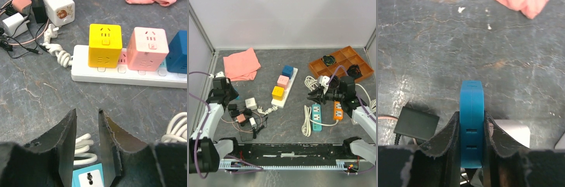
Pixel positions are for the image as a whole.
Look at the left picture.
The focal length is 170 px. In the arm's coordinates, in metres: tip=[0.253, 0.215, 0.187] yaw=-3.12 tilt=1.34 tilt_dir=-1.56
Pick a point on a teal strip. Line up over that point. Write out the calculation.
Teal strip: pixel (90, 179)
Spot straight below the gripper: (82, 139)
Error right in the picture ≈ 0.013 m
Error up in the picture ≈ -0.055 m
Picture right, in the arm's axes = (cos(yaw), sin(yaw)) = (cos(-3.12), sin(-3.12)) = (-1.000, -0.022)
Picture up, in the arm's axes = (-sin(yaw), cos(yaw)) = (0.022, -1.000)
Move = error right × picture right + error up × picture up = 0.013 × (-1.000, -0.022) + (-0.055) × (0.022, -1.000) = (-0.014, 0.055) m
Goal = tip + move = (0.253, 0.215) + (-0.014, 0.055) = (0.239, 0.270) m
Length of the move = √((-0.014)² + 0.055²) = 0.057 m
Lined up before moving (within 0.02 m)? 0.057 ≥ 0.02, so no
